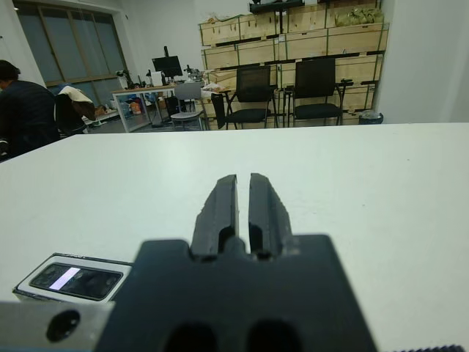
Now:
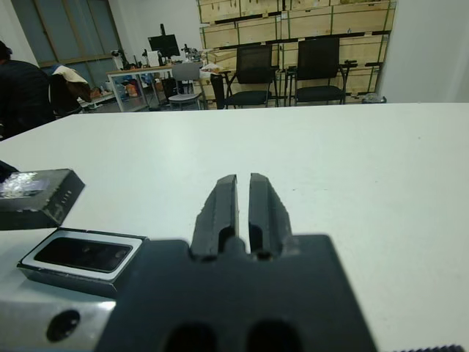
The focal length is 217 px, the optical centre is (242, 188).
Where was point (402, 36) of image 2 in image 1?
[396, 55]
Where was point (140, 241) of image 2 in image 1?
[130, 268]
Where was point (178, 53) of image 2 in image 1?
[181, 74]
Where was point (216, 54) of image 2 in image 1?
[217, 74]
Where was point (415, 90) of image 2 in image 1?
[411, 107]
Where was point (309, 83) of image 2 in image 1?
[307, 101]
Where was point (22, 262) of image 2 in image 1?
[18, 288]
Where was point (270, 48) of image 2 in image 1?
[268, 69]
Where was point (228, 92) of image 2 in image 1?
[228, 110]
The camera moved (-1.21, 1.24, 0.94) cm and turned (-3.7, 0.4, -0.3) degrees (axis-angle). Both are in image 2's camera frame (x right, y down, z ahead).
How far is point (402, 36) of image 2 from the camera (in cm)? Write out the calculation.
Same point in image 1: (396, 55)
Lens distortion: small
Without the rotation = (396, 55) rotated by (3.7, -0.4, 0.3) degrees = (401, 37)
Shift in x = 401 - 402 = -1 px, too small to triangulate
Depth by eye ~ 188.8 cm
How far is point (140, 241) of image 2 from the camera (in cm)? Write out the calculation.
Same point in image 1: (130, 268)
Lens distortion: small
Without the rotation = (130, 268) rotated by (3.7, -0.4, 0.3) degrees = (130, 252)
Shift in y = 252 - 241 = 11 px
Pixels from centre = 252 - 188 = 64 px
Depth = (focal length * move down - pixels from centre * move ahead) / shift = (217 * 1.24 - 64 * 0.94) / 11 = (269.08 - 60.16) / 11 = 208.92 / 11 = 19.0 cm
